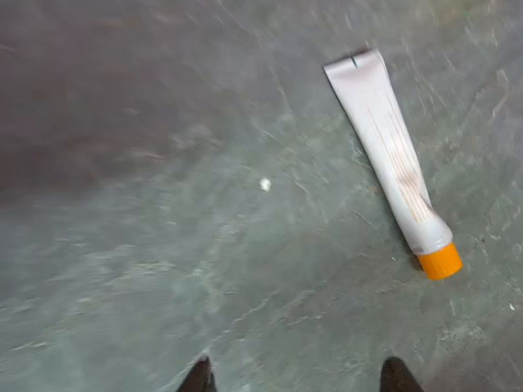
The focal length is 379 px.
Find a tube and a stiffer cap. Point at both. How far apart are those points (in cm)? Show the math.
Tube: pixel (389, 155), depth ≈ 28.2 cm
Stiffer cap: pixel (439, 264), depth ≈ 27.4 cm
Difference in the image plane ≈ 8.1 cm
Depth difference = 28.2 - 27.4 = 0.8 cm
Straight-line distance = √(difference in the image plane² + depth difference²) = √(8.1² + 0.8²) = 8.1 cm
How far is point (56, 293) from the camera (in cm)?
20.8
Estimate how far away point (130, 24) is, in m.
0.26
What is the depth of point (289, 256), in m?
0.26
